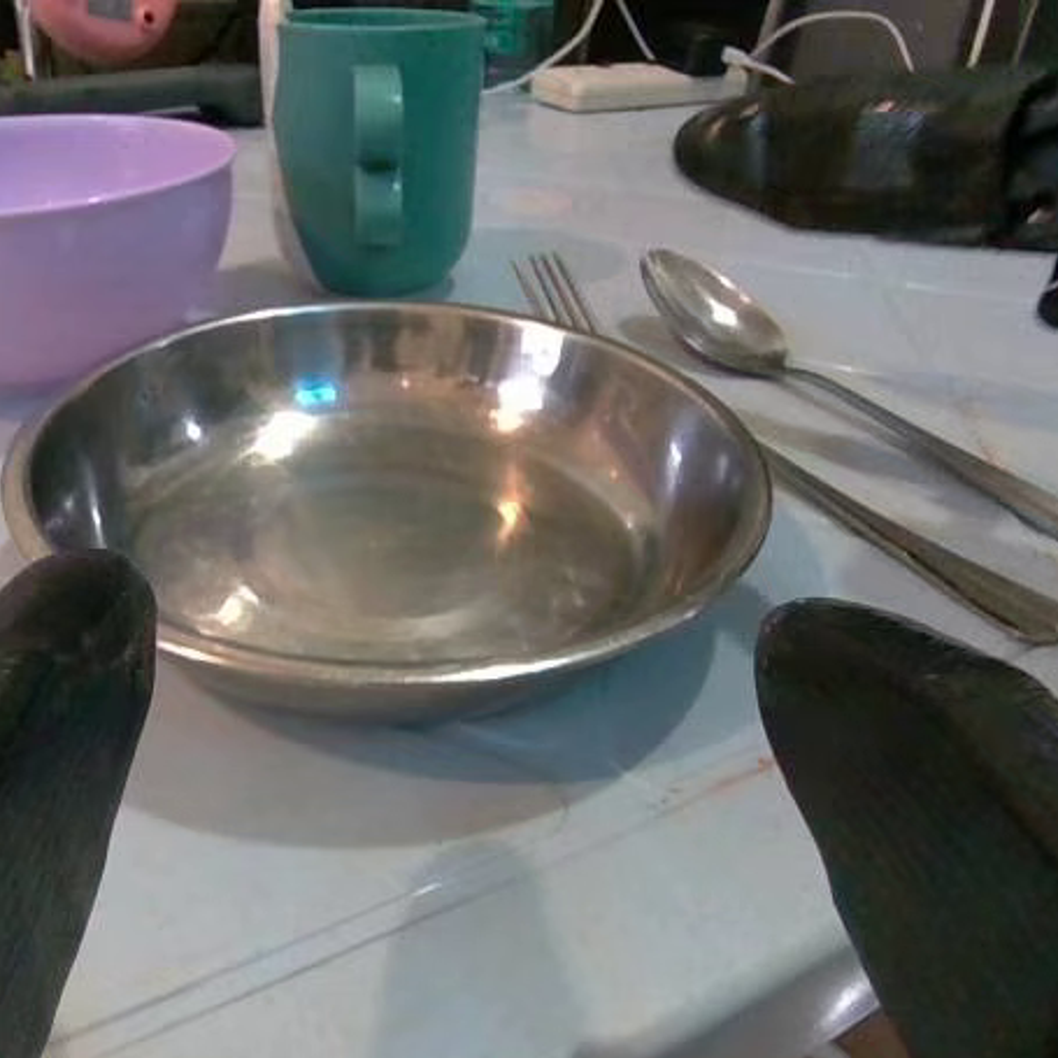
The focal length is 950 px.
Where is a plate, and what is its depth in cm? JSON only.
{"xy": [387, 501], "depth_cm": 23.4}
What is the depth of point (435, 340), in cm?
26.1
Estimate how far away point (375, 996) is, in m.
0.13
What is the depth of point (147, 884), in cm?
14.8
